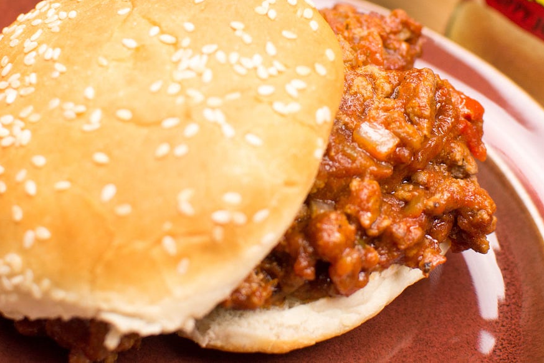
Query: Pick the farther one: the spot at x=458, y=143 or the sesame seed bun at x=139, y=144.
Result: the spot at x=458, y=143
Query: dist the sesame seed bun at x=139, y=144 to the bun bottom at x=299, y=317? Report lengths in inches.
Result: roughly 2.3 inches
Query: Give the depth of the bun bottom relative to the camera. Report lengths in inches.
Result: roughly 10.8 inches
